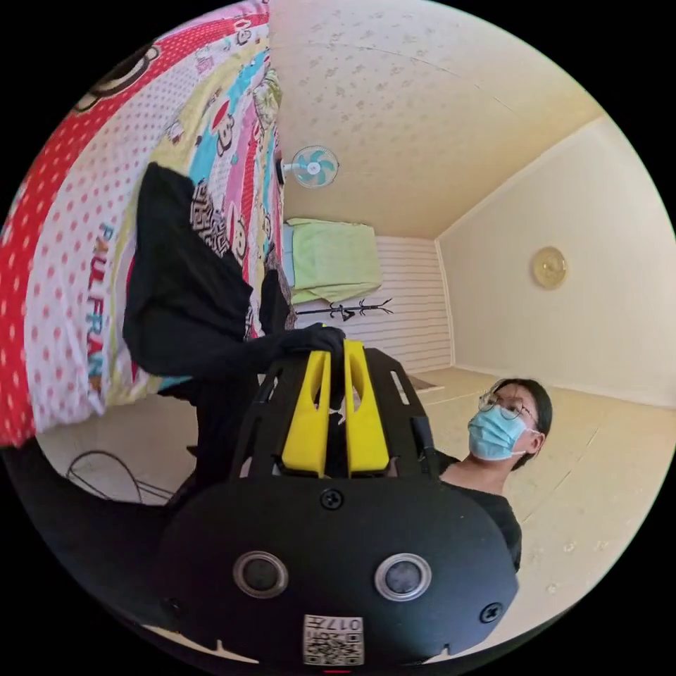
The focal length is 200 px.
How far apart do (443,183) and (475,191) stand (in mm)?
569

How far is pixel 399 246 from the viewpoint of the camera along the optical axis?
328.5cm

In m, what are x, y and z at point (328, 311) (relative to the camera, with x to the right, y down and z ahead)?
(-0.211, -0.513, 2.994)

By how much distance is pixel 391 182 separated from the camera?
1940mm

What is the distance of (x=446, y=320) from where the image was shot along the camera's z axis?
345.6 centimetres

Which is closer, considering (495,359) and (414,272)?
(495,359)

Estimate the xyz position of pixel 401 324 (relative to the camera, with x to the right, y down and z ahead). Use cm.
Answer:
(101.5, -34.6, 328.7)

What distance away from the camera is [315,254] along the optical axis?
8.599 ft

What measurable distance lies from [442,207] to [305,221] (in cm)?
210.9

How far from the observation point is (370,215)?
2.651 m

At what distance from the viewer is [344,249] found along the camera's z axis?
275.3cm

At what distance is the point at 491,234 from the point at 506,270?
610 mm

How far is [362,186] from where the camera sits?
2.016m

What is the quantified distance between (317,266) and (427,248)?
7.503 feet

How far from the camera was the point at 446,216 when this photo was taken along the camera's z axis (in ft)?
8.603

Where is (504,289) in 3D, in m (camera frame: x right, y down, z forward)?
(2.254, -0.769, 2.146)

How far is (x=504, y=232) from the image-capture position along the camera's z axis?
189.4 centimetres

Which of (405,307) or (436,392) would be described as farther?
(405,307)

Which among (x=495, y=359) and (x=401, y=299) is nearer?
(x=495, y=359)

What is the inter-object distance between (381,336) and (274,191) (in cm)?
255.2

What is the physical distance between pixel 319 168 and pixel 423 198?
1682 mm
